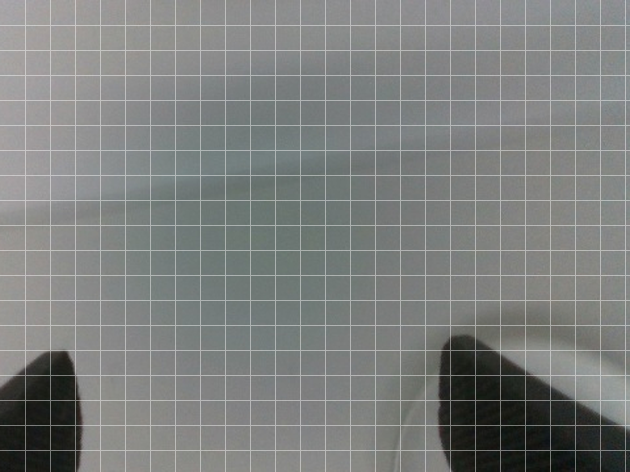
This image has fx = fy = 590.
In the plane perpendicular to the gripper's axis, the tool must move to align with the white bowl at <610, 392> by 23.9 cm to the right and 17.3 cm down.
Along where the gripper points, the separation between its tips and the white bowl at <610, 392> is 22.7 cm.
